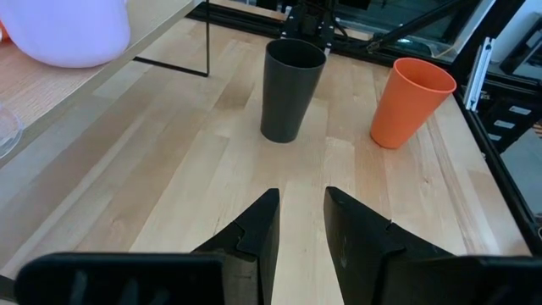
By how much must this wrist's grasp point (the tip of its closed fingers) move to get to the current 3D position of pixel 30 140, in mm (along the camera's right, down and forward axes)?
(-170, -29, 68)

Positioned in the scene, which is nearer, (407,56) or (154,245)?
(154,245)

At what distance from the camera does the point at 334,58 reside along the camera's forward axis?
641 mm

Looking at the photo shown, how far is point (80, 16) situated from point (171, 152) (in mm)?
201

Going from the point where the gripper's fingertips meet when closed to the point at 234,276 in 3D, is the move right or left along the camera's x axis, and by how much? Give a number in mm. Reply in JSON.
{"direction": "left", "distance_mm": 16}

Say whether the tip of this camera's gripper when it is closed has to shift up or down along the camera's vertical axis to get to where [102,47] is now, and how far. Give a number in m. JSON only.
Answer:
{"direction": "up", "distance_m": 0.105}

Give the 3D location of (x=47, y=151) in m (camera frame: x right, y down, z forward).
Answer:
(-0.282, -0.005, 0.338)

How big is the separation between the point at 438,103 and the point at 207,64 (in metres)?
0.391

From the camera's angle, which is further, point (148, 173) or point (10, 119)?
point (148, 173)

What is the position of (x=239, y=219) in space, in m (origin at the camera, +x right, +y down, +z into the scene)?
(-0.010, 0.018, 0.077)

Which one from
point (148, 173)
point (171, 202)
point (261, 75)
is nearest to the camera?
point (171, 202)

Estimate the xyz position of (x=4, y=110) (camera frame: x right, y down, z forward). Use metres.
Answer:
(-0.177, -0.030, 0.179)

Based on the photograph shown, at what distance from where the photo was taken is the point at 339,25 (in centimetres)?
67.0

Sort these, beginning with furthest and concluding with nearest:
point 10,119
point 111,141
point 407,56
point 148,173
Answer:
point 407,56 → point 111,141 → point 148,173 → point 10,119

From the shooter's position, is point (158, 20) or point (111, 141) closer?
point (158, 20)

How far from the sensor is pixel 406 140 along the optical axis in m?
0.434

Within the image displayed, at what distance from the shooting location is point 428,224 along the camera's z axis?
35.8 centimetres

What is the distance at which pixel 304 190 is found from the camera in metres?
0.363

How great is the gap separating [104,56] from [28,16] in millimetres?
49

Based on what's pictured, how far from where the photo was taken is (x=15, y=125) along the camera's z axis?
172 millimetres

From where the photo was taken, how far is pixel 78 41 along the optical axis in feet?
0.660

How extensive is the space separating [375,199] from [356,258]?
12.78 inches

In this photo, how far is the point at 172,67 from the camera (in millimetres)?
507

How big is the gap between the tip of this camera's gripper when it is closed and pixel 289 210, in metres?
0.235

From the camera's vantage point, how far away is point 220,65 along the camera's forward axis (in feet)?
1.769

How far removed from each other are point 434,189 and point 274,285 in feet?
0.923

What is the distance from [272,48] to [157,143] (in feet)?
0.660
